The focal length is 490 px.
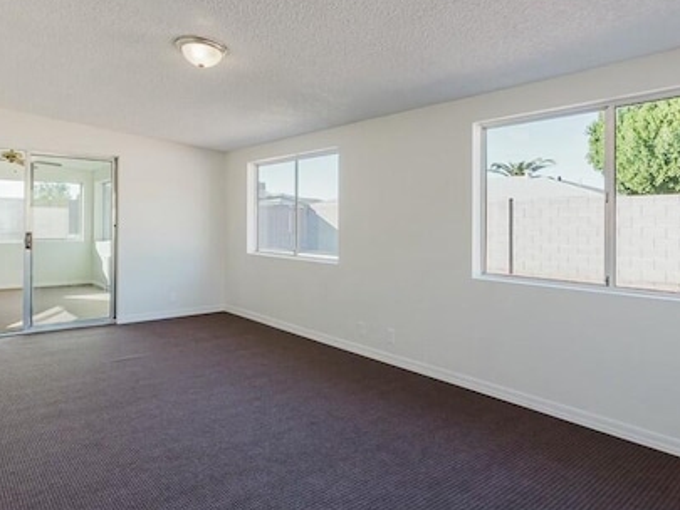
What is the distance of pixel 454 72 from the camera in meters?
3.29

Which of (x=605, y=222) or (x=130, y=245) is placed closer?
(x=605, y=222)

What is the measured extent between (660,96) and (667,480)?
6.98ft

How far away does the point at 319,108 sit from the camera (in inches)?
172

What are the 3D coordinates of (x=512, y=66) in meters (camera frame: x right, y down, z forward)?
(1.12, -1.23, 3.11)

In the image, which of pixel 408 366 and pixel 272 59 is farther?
pixel 408 366

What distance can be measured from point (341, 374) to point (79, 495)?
223 centimetres

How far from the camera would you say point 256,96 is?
163 inches

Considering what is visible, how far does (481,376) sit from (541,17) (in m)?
2.55

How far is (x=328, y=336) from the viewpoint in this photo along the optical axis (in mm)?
5224

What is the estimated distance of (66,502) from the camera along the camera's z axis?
228 centimetres

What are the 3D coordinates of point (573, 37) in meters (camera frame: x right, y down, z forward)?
(1.29, -1.21, 2.66)

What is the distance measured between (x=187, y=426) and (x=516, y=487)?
6.36 feet

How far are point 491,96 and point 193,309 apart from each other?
4.79 m

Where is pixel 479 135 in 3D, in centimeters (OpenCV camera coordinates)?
(110, -95, 382)

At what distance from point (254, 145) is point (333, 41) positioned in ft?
11.2

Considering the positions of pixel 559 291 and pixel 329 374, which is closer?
pixel 559 291

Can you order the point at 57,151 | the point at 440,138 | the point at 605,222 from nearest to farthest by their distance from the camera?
the point at 605,222
the point at 440,138
the point at 57,151

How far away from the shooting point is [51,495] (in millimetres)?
2334

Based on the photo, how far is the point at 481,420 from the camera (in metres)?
3.31

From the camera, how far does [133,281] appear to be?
20.0 feet

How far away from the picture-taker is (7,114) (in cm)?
513

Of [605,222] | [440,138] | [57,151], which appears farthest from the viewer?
[57,151]
